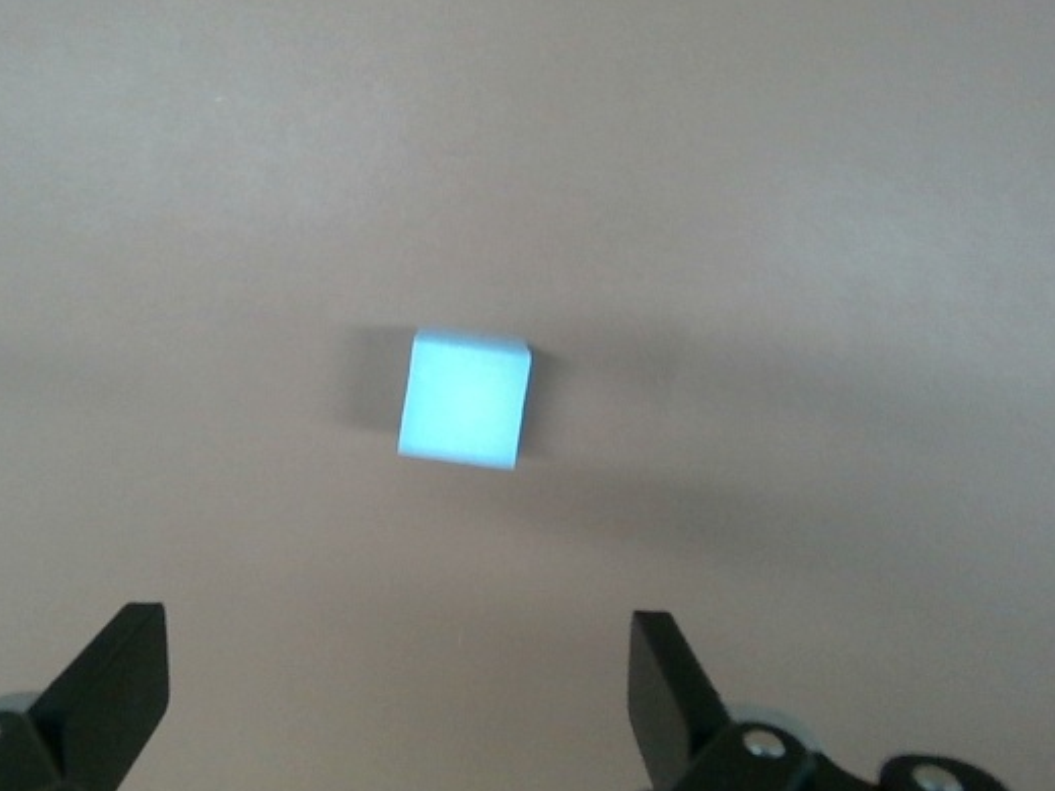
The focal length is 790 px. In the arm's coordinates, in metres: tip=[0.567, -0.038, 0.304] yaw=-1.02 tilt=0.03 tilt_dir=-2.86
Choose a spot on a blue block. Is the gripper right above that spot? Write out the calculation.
Blue block: pixel (463, 402)
Where the gripper would land: (432, 426)
Error right in the picture ≈ 0.016 m
Error up in the picture ≈ 0.011 m
Picture right, in the arm's axes = (cos(yaw), sin(yaw)) = (cos(-1.02), sin(-1.02)) = (0.523, -0.852)
Picture up, in the arm's axes = (-sin(yaw), cos(yaw)) = (0.852, 0.523)
Move = error right * picture right + error up * picture up = 0.016 * (0.523, -0.852) + 0.011 * (0.852, 0.523) = (0.018, -0.008) m
New position = tip + move = (0.567, -0.038) + (0.018, -0.008) = (0.585, -0.046) m
Distance to move = sqrt(0.018^2 + (-0.008)^2) = 0.01970 m
Lined up (within 0.02 m)? 0.01970 < 0.02, so yes
